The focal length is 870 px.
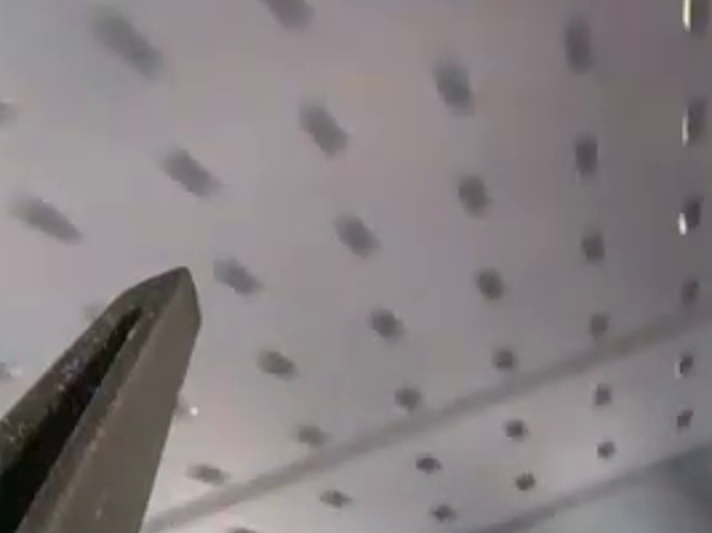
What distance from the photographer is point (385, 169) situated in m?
0.184

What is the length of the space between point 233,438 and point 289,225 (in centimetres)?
5.8

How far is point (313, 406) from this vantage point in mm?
214

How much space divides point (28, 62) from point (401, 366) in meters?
0.104

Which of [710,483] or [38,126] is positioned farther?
[710,483]

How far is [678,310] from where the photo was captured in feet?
0.749

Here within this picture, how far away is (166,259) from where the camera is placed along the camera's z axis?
182 mm

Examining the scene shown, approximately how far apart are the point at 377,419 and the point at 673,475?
99 mm

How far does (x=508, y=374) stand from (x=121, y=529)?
0.137 m

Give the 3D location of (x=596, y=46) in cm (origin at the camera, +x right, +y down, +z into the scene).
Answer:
(4.9, -4.5, 18.0)

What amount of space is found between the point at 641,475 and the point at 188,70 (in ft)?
0.583

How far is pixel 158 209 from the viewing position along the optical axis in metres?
0.176

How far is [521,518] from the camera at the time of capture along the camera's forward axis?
0.838 feet

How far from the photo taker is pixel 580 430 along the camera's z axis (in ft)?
0.798

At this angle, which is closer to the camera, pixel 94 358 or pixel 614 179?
pixel 94 358

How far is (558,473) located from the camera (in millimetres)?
249

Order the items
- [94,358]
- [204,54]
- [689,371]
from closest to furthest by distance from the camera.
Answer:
[94,358] < [204,54] < [689,371]

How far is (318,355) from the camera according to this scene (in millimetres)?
207

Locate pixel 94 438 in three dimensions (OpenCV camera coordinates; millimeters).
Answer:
(-28, 18, 98)

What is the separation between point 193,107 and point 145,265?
3.4 centimetres

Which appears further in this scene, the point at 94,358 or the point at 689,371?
the point at 689,371

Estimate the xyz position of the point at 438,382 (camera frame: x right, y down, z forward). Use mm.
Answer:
(21, 29, 221)

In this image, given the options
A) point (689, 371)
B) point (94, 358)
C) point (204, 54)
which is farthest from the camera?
point (689, 371)
